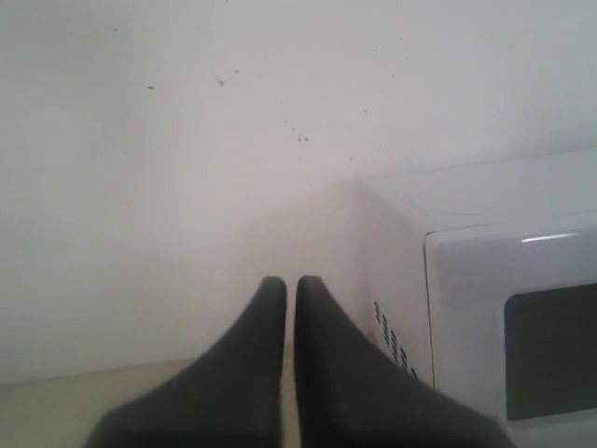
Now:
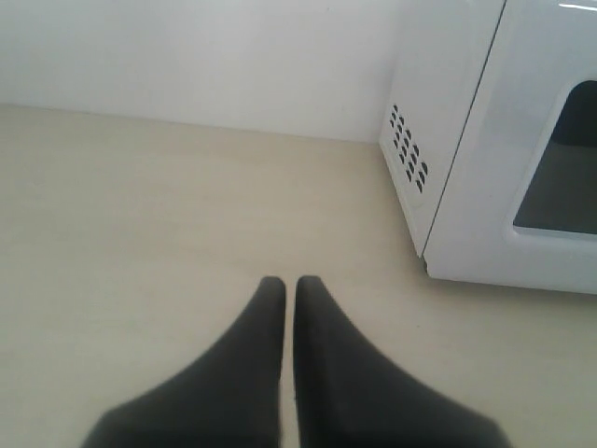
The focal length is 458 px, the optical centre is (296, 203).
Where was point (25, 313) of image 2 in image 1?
out of view
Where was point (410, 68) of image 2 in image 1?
[378, 272]
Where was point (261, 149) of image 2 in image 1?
hidden
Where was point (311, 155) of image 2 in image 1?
hidden
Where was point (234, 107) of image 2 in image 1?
hidden
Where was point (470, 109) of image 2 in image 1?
[431, 327]
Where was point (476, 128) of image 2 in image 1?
[440, 346]
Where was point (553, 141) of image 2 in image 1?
[509, 344]
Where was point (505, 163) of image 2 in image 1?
[476, 372]
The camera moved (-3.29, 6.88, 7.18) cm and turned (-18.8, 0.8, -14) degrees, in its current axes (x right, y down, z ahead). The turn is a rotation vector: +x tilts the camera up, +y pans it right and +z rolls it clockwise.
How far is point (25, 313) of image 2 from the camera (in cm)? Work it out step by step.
Same point in image 1: out of view, so can't triangulate
Estimated depth ≈ 34.6 cm
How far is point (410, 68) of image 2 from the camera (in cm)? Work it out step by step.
Same point in image 1: (378, 272)
Lens distortion: small
Corrected for the turn = (378, 272) rotated by (18.8, -0.8, 14) degrees = (371, 139)
Parallax in y = 139 - 68 = 71 px
Pixels from centre = 139 - 203 = -64 px
Depth = (focal length · move down - pixels from centre · move ahead) / parallax = (458 · 6.88 - (-64) · 7.18) / 71 = (3151.04 - (-459.52)) / 71 = 3610.56 / 71 = 50.9 cm
